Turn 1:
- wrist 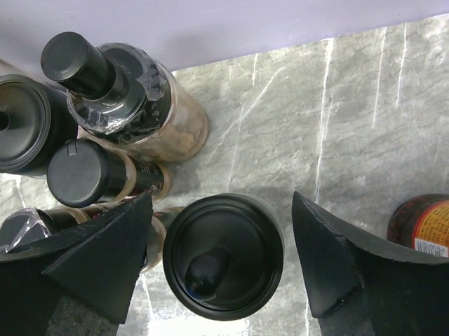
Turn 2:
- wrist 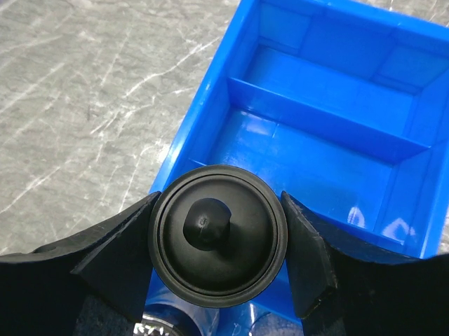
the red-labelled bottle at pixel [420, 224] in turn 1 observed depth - 17.8 cm.
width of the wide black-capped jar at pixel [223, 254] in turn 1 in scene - 6.1 cm.
